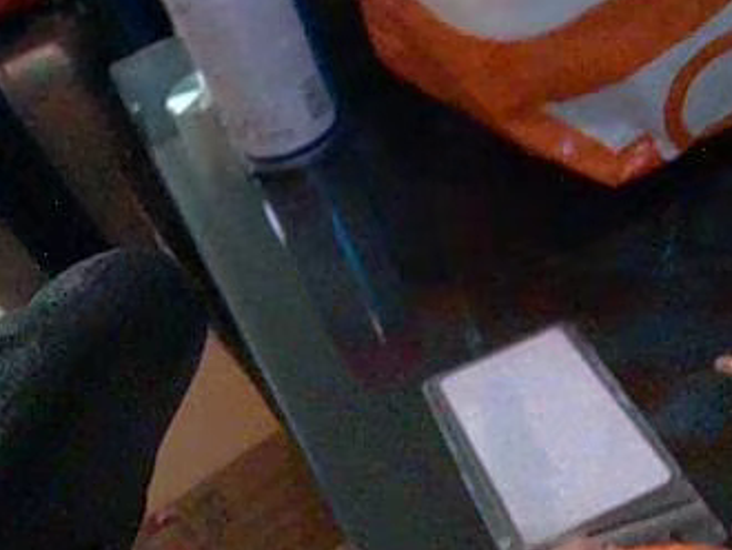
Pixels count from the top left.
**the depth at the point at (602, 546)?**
Approx. 279 mm.

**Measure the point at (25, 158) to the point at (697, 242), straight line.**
Approx. 737 mm.

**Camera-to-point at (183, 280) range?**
Approx. 97 mm.

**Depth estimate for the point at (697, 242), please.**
Approx. 367 mm.

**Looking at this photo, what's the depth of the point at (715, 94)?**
Approx. 371 mm.

